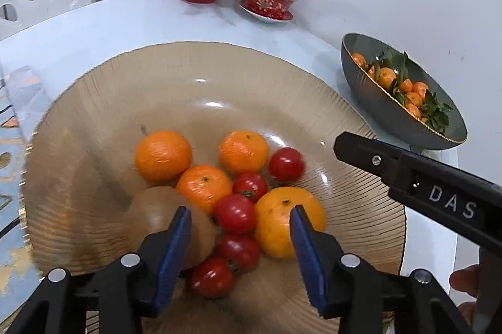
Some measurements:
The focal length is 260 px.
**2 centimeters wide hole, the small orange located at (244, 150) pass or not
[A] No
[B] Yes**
[A]

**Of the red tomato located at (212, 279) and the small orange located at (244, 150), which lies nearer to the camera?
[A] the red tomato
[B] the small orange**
[A]

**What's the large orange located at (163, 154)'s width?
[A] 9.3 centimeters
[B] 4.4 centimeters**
[B]

